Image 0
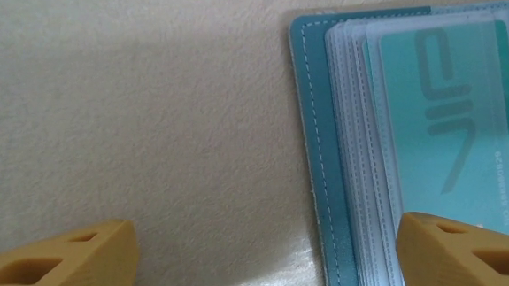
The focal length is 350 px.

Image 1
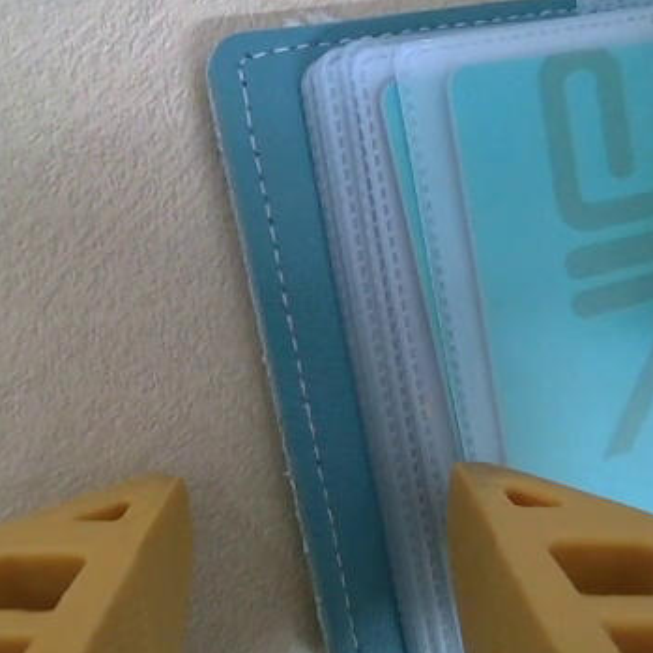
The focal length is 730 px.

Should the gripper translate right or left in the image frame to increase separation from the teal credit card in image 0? Left.
